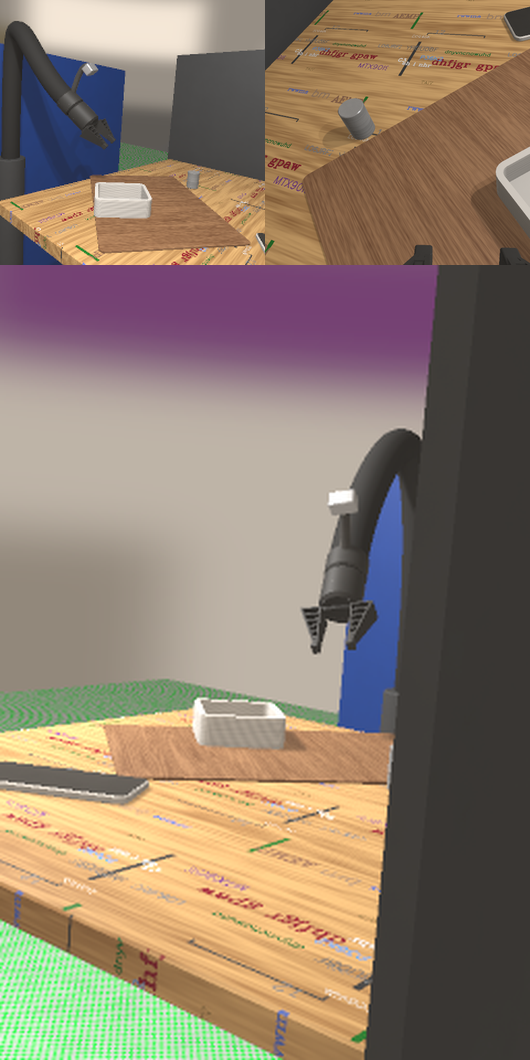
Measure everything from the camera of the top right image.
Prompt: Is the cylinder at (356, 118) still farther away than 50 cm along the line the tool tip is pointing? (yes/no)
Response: no

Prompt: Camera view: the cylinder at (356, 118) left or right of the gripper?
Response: left

